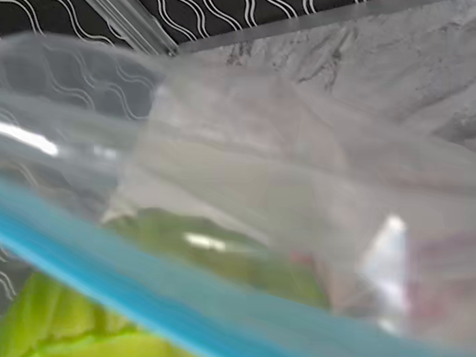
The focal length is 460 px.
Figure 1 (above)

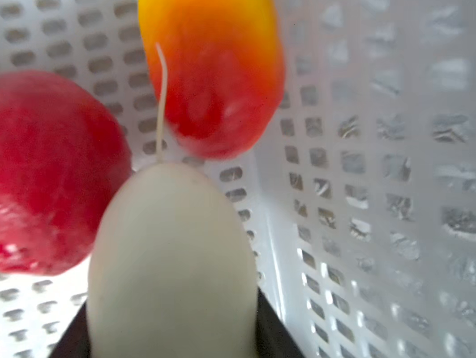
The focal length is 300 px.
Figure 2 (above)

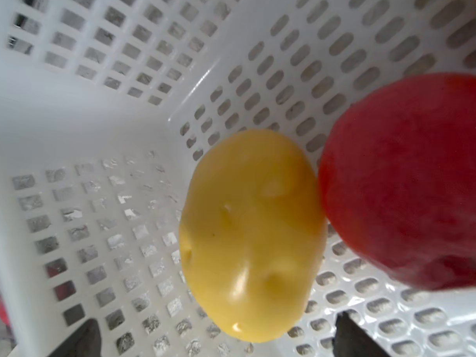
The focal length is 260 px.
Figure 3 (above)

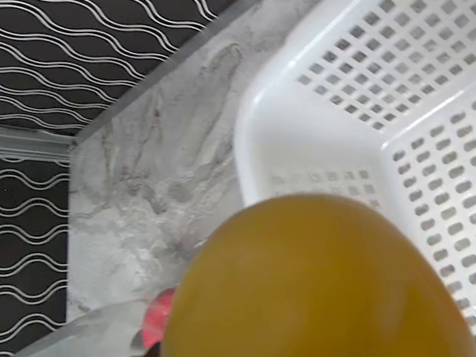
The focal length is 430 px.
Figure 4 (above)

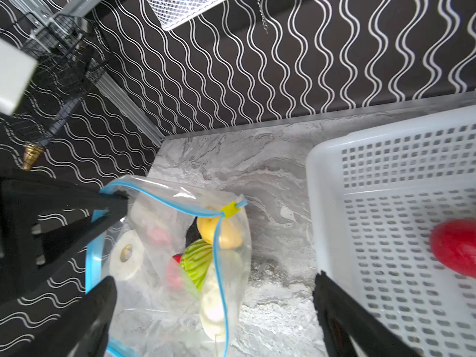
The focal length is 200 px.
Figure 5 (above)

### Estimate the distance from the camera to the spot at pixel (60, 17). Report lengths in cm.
I'd say 39.7 cm.

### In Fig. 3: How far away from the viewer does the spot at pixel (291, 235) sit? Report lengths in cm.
It's roughly 9.6 cm from the lens.

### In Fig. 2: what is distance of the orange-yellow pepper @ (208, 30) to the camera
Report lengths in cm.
Maybe 8.6 cm.

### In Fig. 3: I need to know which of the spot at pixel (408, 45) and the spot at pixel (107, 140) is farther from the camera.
The spot at pixel (107, 140) lies farther out.

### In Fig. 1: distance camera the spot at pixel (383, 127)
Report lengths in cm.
Around 39.1 cm.

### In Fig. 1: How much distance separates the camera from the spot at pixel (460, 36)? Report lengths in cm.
That's 39.6 cm.

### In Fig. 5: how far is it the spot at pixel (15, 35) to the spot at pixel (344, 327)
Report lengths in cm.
They're about 71.7 cm apart.

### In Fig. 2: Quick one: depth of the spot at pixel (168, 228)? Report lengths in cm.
Somewhere near 7.5 cm.

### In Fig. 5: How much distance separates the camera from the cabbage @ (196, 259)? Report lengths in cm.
Around 31.5 cm.

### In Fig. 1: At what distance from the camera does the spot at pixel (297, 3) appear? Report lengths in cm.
The camera is 54.5 cm from the spot at pixel (297, 3).

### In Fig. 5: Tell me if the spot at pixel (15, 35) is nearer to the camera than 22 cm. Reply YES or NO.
NO

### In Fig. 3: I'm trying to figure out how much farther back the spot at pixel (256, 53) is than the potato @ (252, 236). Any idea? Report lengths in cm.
4.7 cm farther.

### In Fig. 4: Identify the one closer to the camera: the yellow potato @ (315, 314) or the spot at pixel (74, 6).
Looks like the yellow potato @ (315, 314).

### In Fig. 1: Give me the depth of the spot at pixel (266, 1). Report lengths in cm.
Around 55.9 cm.

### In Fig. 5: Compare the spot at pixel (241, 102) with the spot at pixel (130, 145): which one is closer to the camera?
The nearer one is the spot at pixel (241, 102).

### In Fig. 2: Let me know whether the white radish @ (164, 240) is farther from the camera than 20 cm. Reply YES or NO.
NO

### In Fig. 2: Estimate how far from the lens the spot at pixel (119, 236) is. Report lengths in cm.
Close to 7.4 cm.

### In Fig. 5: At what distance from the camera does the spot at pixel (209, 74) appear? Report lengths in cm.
Around 50.1 cm.

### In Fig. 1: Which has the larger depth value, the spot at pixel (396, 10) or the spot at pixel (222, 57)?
I think the spot at pixel (222, 57).

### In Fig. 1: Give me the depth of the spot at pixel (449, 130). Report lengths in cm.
About 36.2 cm from the camera.

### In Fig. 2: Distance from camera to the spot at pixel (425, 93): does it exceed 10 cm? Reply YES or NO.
NO

